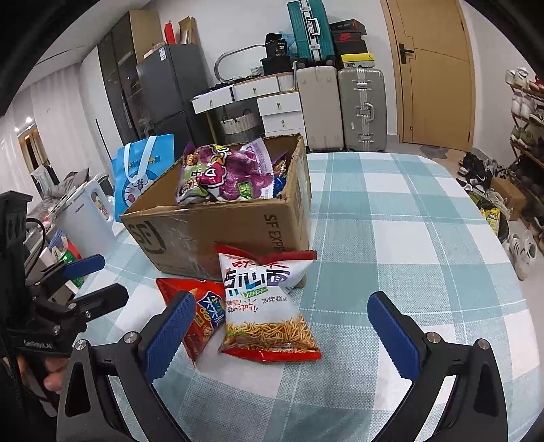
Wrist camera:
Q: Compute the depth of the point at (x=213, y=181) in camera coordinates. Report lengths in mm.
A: Maybe 158mm.
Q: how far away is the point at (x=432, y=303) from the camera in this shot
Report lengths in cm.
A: Depth: 16.4cm.
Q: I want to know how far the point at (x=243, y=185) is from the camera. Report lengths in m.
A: Roughly 0.172m.
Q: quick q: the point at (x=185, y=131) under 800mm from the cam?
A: nope
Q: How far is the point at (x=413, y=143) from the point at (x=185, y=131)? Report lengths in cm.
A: Roughly 281.0cm in a straight line.
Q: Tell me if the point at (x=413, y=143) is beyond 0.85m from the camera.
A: yep
